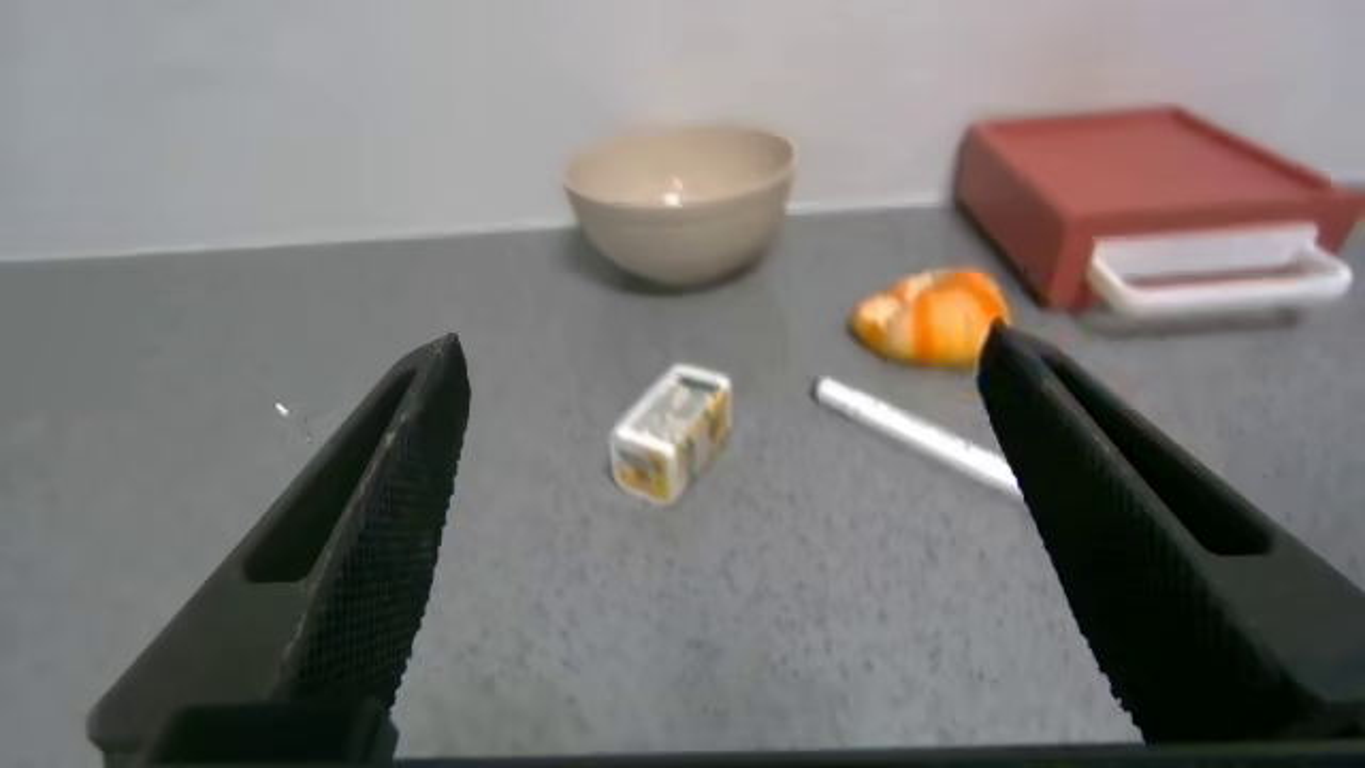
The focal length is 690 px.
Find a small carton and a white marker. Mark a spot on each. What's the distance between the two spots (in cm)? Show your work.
Small carton: pixel (672, 434), depth ≈ 38.1 cm
White marker: pixel (918, 434), depth ≈ 40.8 cm
Gap in the image plane ≈ 14.5 cm
Depth gap = 40.8 − 38.1 = 2.7 cm
Straight-line distance = √(gap in the image plane² + depth gap²) = √(14.5² + 2.7²) = 14.7 cm
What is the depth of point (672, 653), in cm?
32.0
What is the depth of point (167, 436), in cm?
48.6
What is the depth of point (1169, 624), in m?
0.074
